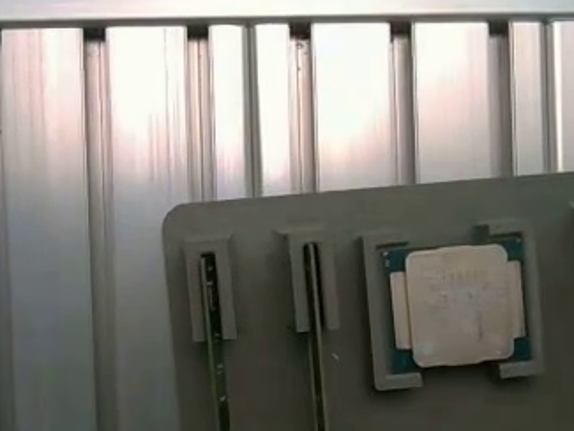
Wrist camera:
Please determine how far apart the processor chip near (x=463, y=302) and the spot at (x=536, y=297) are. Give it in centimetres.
Around 2.8 centimetres
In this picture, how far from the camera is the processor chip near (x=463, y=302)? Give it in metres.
Around 0.255 metres
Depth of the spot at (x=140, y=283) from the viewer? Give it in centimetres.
Around 26.4 centimetres
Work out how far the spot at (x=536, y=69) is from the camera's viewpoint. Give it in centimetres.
Around 28.6 centimetres
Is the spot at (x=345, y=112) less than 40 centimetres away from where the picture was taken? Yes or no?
Yes
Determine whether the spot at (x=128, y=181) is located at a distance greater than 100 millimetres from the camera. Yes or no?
Yes
